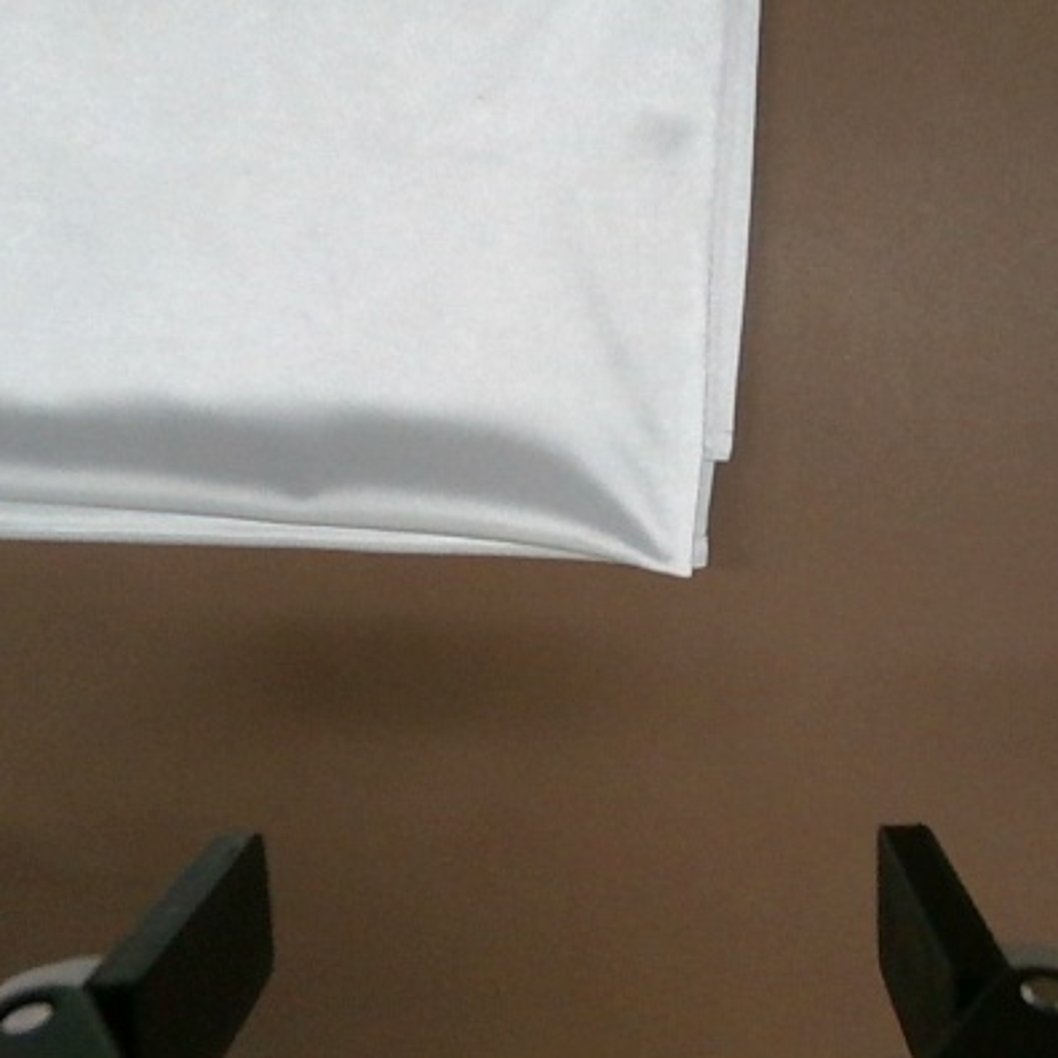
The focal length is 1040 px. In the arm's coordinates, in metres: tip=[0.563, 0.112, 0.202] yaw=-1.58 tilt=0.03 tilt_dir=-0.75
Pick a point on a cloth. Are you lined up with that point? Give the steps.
Cloth: at (268, 183)
Going straight down, the gripper lands at: (598, 580)
Error right in the picture ≈ -0.107 m
Error up in the picture ≈ 0.139 m
Picture right, in the arm's axes = (cos(yaw), sin(yaw)) = (cos(-1.58), sin(-1.58)) = (-0.009, -1.000)
Picture up, in the arm's axes = (-sin(yaw), cos(yaw)) = (1.000, -0.009)
Move = error right × picture right + error up × picture up = -0.107 × (-0.009, -1.000) + 0.139 × (1.000, -0.009) = (0.140, 0.106) m
New position = tip + move = (0.563, 0.112) + (0.140, 0.106) = (0.703, 0.218) m
Distance to move = √(0.140² + 0.106²) = 0.176 m
Lined up (within 0.02 m)? 0.176 ≥ 0.02, so no
